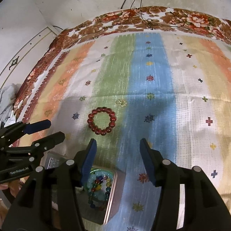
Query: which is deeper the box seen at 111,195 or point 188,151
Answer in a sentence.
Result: Point 188,151 is farther.
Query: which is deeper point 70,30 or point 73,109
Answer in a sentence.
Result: Point 70,30 is farther.
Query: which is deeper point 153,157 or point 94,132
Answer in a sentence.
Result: Point 94,132 is farther.
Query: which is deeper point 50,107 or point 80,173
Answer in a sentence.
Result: Point 50,107 is farther.
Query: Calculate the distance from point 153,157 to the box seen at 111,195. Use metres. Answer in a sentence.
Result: The distance is about 0.087 m.
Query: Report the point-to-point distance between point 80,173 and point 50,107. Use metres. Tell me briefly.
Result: roughly 0.345 m
